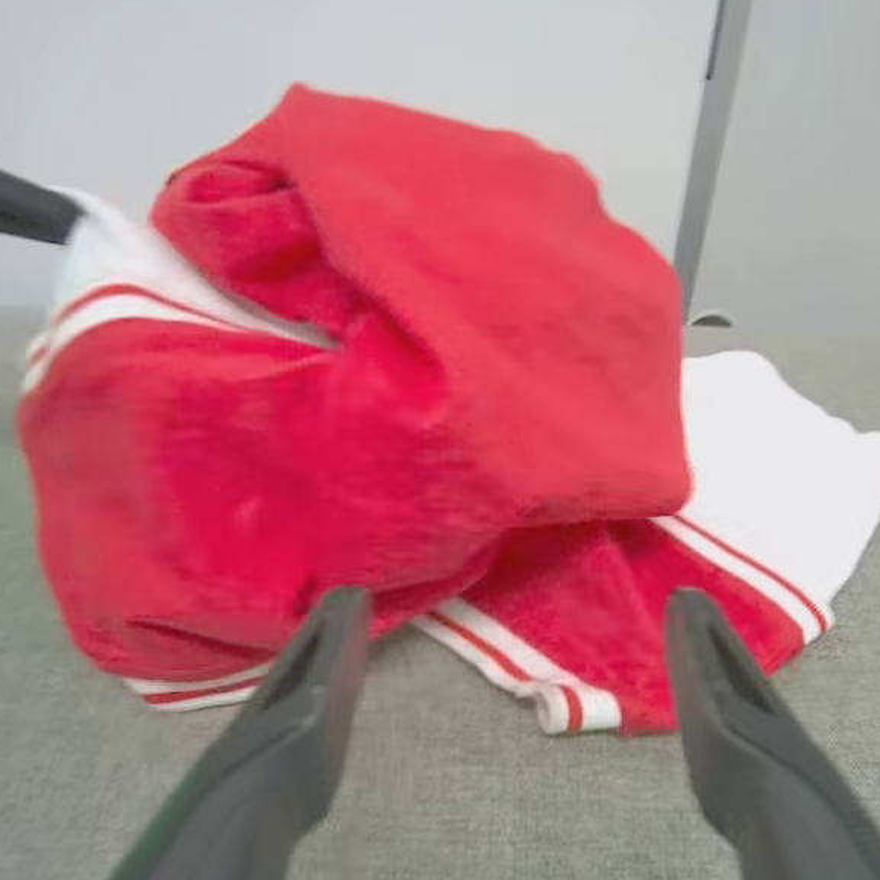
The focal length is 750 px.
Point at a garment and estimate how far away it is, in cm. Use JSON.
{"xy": [389, 404], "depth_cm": 16.0}
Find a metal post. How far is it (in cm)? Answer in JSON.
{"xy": [716, 119], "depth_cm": 55.6}
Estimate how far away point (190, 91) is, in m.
0.52
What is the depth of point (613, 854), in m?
0.17
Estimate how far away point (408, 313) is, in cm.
16.4
